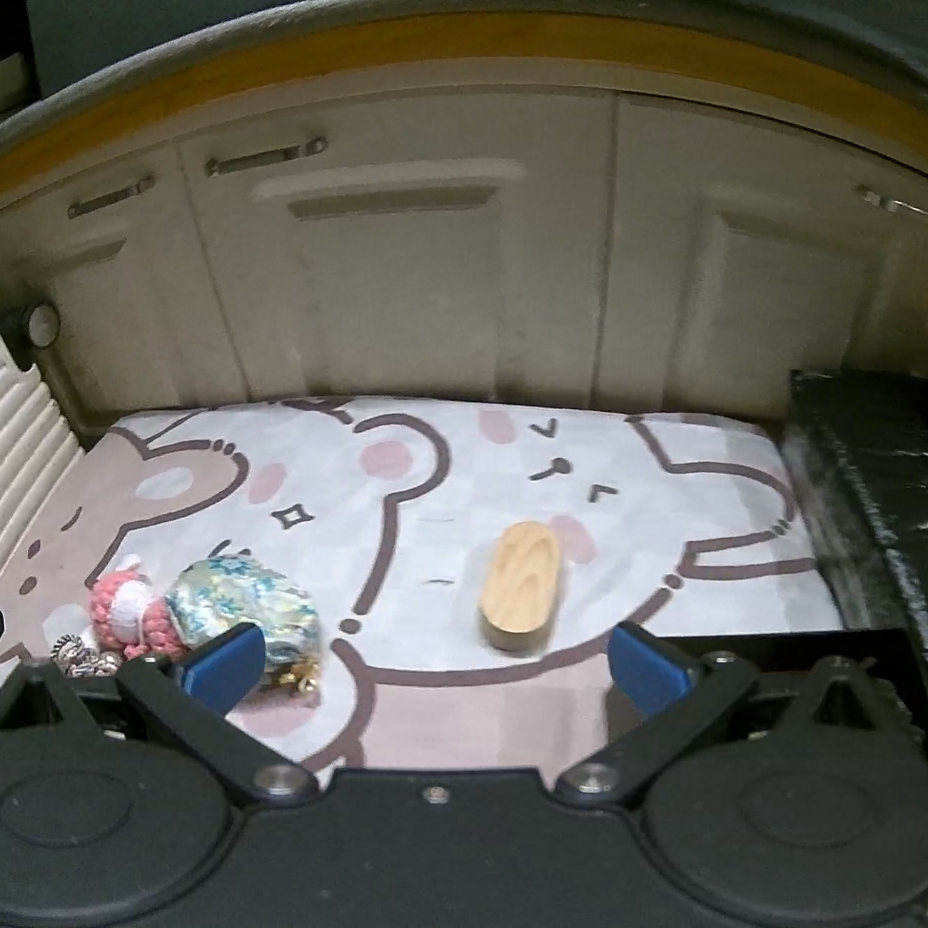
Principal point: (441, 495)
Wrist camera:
Estimate where the large black package is relative to the camera in 3D, returning x, y, z in inches with axes x right, y down, z forward. -> (13.9, -1.1, 12.0)
